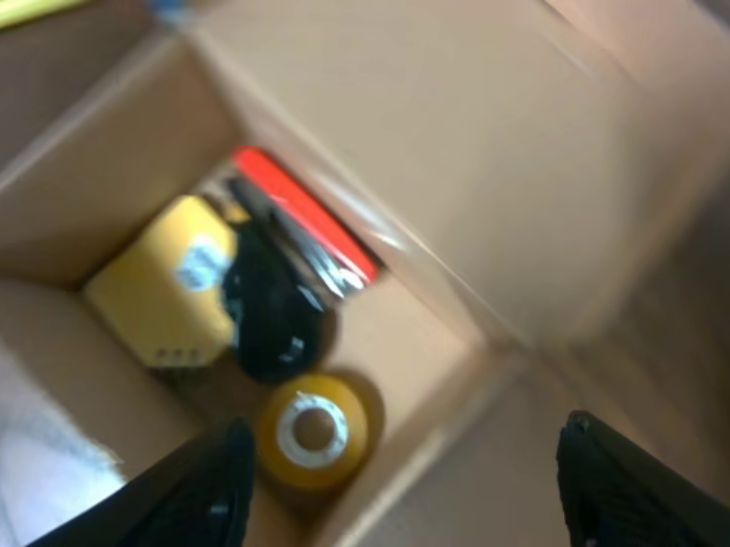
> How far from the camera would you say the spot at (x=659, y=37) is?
Depth: 19.5cm.
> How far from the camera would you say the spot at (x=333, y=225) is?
Depth: 26.6cm.
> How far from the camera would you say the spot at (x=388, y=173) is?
Depth: 19.3cm.
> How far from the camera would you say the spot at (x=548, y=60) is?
Depth: 20.1cm.
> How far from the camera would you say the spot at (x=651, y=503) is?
Depth: 6.1cm.
